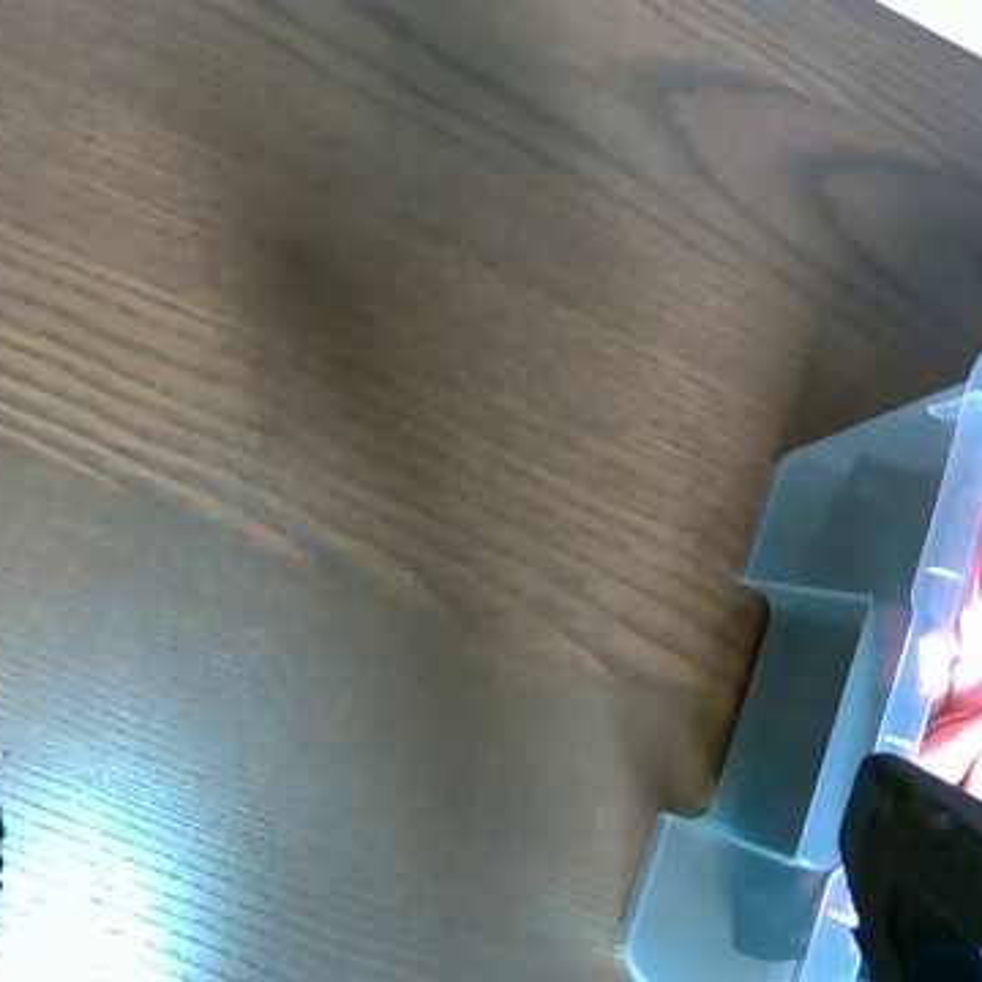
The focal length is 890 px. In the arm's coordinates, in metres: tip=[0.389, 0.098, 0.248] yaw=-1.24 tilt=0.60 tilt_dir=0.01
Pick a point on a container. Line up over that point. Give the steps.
Container: pixel (866, 544)
Spot straight below the gripper: (257, 652)
Gap right in the image ≈ 0.209 m
Gap up in the image ≈ 0.042 m
Image right, in the arm's axes = (cos(yaw), sin(yaw)) = (cos(-1.24), sin(-1.24)) = (0.325, -0.946)
Image up, in the arm's axes = (-sin(yaw), cos(yaw)) = (0.946, 0.325)
Move = gap right · image right + gap up · image up = 0.209 · (0.325, -0.946) + 0.042 · (0.946, 0.325) = (0.108, -0.184) m
New position = tip + move = (0.389, 0.098) + (0.108, -0.184) = (0.497, -0.086) m
Distance to move = √(0.108² + (-0.184)²) = 0.213 m
Already lined up (within 0.02 m)? 0.213 ≥ 0.02, so no
